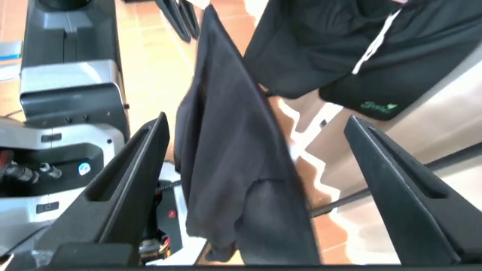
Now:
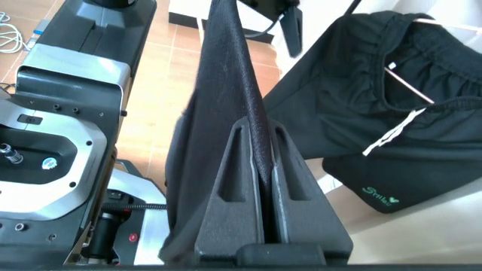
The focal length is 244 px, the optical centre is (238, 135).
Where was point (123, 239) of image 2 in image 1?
[164, 217]
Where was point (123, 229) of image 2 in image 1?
[161, 210]
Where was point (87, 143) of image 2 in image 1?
[108, 141]
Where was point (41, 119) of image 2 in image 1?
[60, 134]
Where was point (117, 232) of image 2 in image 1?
[156, 214]
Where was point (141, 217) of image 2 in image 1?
[172, 194]
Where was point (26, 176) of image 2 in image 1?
[71, 184]
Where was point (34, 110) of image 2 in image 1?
[50, 128]
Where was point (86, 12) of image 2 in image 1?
[52, 22]
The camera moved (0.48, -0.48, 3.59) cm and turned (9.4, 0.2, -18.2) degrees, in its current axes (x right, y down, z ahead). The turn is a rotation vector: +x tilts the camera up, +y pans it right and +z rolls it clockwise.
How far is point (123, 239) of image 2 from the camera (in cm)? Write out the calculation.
Match in image 1: (164, 217)
Lens distortion: small
Without the rotation = (164, 217) rotated by (-9.4, -0.2, 18.2) degrees = (128, 234)
Parallax in x = 128 - 123 = 5 px, too small to triangulate
Estimated depth ≈ 94.0 cm
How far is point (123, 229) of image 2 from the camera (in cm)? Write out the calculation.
Match in image 1: (161, 210)
Lens distortion: small
Without the rotation = (161, 210) rotated by (-9.4, -0.2, 18.2) degrees = (128, 225)
Parallax in x = 128 - 123 = 5 px, too small to triangulate
Estimated depth ≈ 95.7 cm
